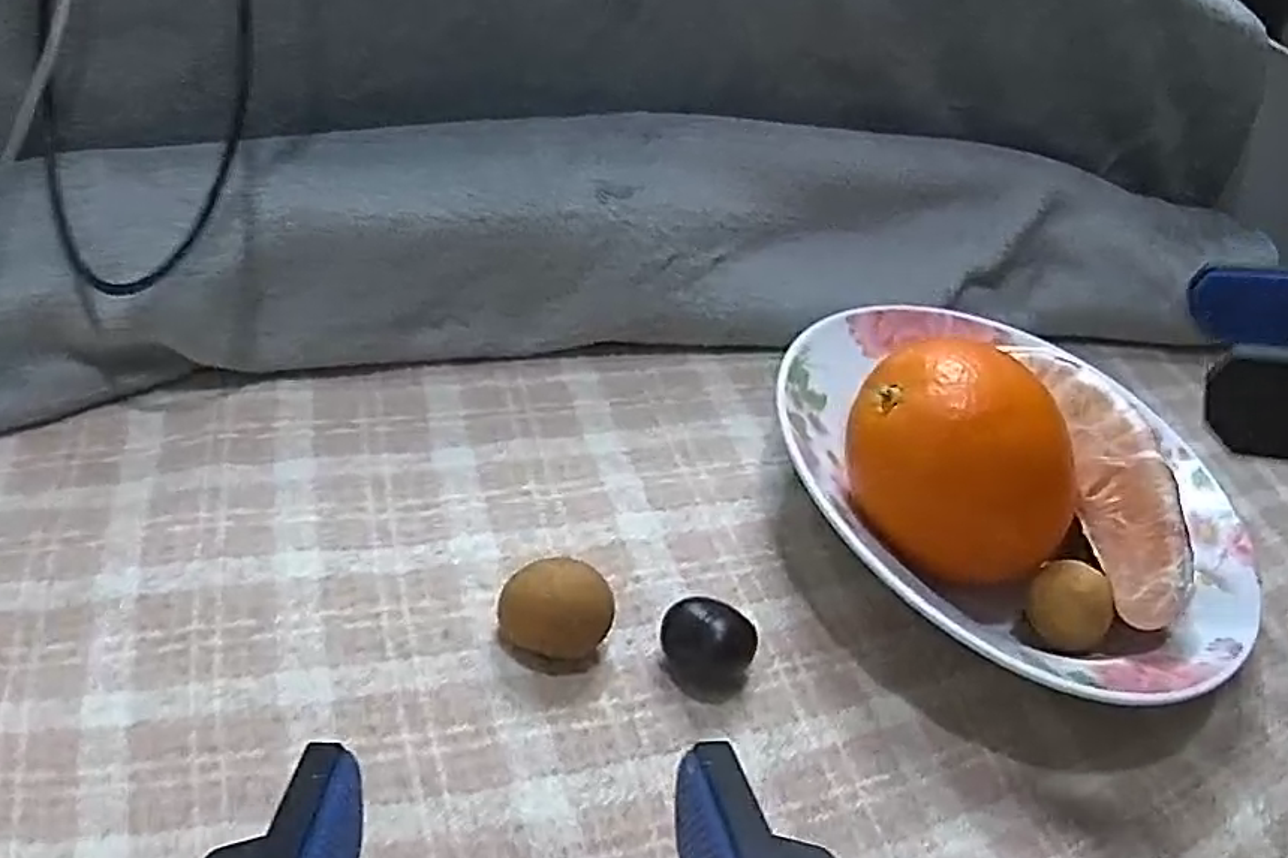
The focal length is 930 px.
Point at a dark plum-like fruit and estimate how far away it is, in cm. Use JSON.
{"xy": [709, 640], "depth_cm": 21.8}
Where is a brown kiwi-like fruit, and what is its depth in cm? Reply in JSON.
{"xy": [554, 610], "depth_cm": 21.7}
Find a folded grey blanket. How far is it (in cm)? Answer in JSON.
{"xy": [390, 148], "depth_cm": 28.3}
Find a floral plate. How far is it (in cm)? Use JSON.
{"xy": [1195, 662], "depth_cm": 20.8}
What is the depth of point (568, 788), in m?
0.203
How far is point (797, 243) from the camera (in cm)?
33.5
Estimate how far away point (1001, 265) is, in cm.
36.4
